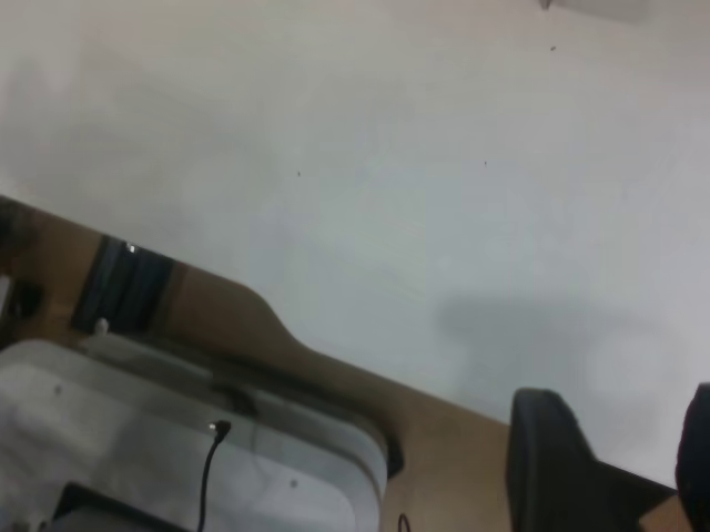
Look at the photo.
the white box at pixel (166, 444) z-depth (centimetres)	77.5
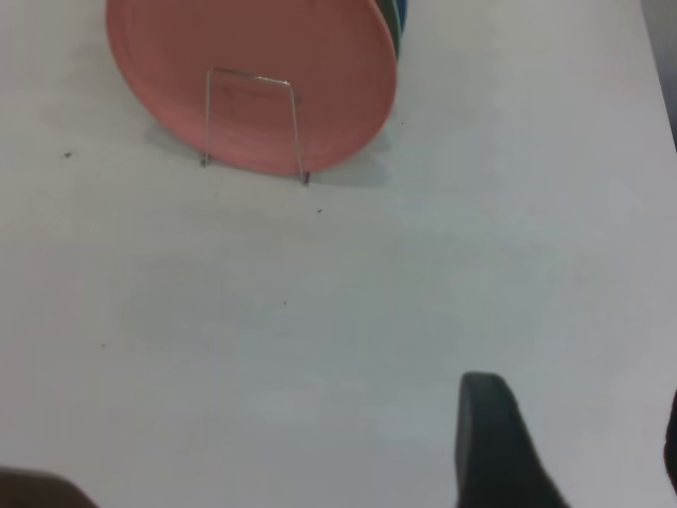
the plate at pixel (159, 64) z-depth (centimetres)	48.8
